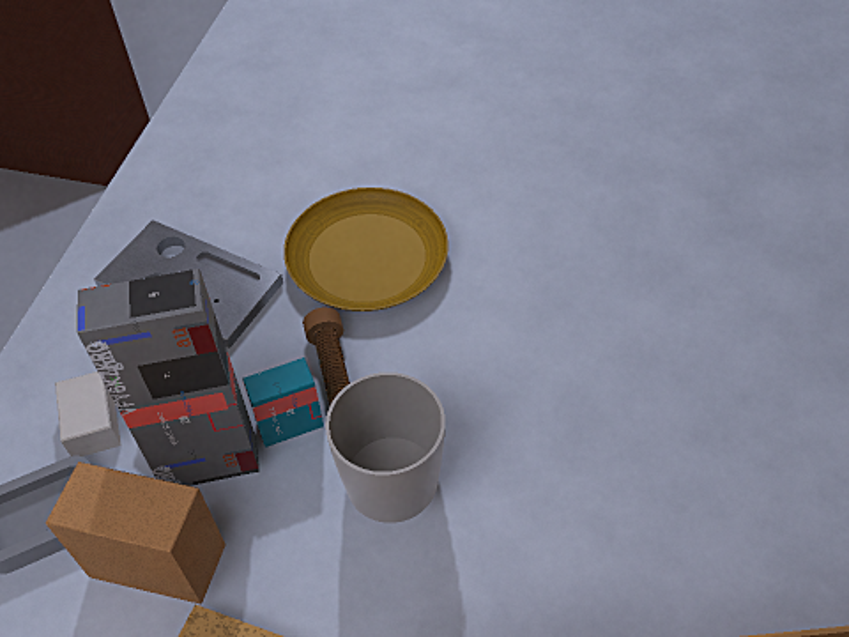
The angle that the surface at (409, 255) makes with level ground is 0°.
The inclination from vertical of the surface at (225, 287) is 89°.
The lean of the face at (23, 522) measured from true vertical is 90°.
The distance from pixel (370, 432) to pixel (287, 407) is 0.06 m.
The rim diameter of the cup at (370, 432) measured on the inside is 0.08 m.
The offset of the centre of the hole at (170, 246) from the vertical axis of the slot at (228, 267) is 0.06 m.
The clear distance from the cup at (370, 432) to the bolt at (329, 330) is 0.03 m.
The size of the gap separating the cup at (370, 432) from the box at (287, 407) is 0.03 m.
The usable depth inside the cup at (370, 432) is 0.08 m.
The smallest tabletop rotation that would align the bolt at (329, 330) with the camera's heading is 13°.
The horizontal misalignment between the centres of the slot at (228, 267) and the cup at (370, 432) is 0.25 m.
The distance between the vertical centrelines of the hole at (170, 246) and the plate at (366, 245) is 0.17 m.
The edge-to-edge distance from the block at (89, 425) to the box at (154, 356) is 0.03 m.
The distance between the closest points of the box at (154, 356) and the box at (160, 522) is 0.03 m.
